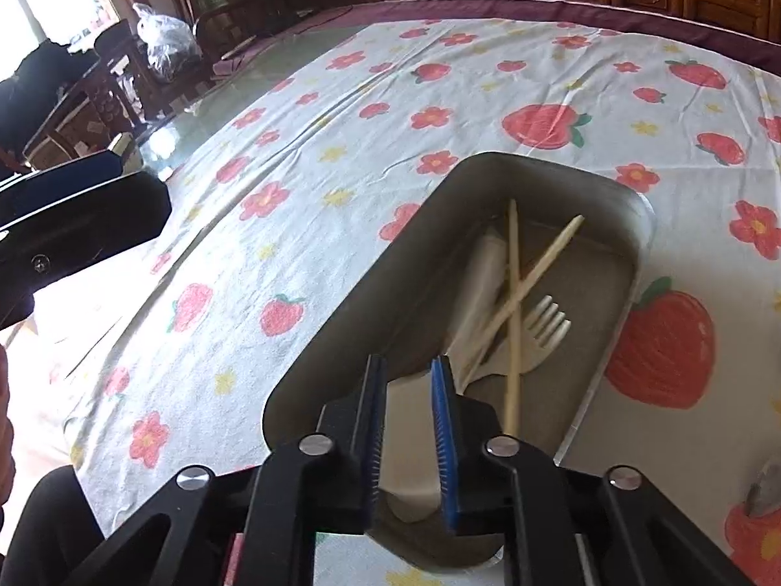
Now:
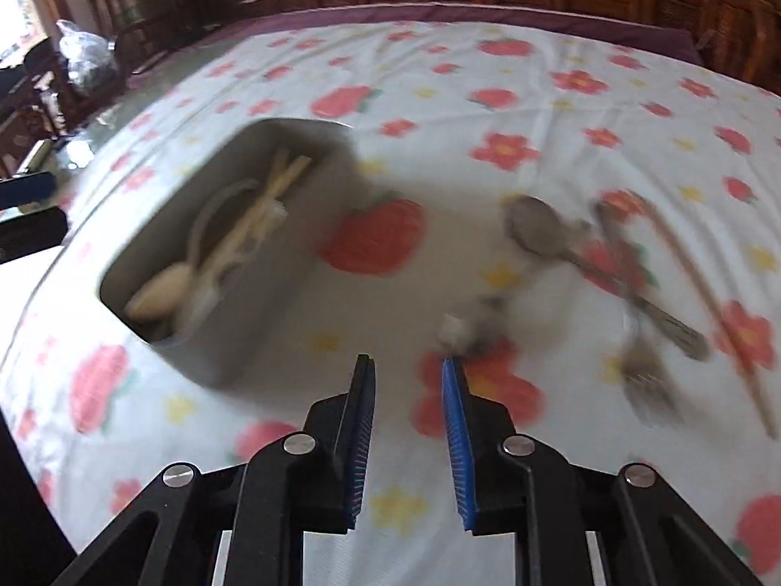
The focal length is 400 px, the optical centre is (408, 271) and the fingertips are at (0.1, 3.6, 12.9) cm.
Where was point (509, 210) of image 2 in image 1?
out of view
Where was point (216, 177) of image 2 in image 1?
[432, 231]
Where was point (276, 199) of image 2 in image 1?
[540, 280]
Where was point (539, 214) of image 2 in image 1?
out of view
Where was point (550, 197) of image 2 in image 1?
out of view
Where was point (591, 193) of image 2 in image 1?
out of view
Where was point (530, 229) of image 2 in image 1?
out of view
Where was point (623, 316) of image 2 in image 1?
out of view
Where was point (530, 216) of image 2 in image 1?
out of view
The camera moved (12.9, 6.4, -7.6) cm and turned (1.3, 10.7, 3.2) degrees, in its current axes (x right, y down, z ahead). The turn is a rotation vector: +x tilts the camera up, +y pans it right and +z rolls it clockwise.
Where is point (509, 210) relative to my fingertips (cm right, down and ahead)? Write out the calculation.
Same point in image 1: out of view, so can't triangulate
Depth ≈ 25.8 cm
Right of the camera ≈ 6.7 cm
Down from the camera ≈ -4.1 cm
From the fingertips = (right, down, depth) - fingertips = (6.7, -4.1, 25.8) - (0.1, 3.6, 12.9) = (6.6, -7.7, 12.9) cm
Between the fingers? no
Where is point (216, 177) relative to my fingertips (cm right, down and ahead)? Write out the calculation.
Same point in image 1: (432, 231)
Lens distortion: too large to triangulate
Depth ≈ 30.4 cm
Right of the camera ≈ -16.2 cm
Down from the camera ≈ -8.0 cm
From the fingertips = (right, down, depth) - fingertips = (-16.2, -8.0, 30.4) - (0.1, 3.6, 12.9) = (-16.3, -11.6, 17.5) cm
Between the fingers? no
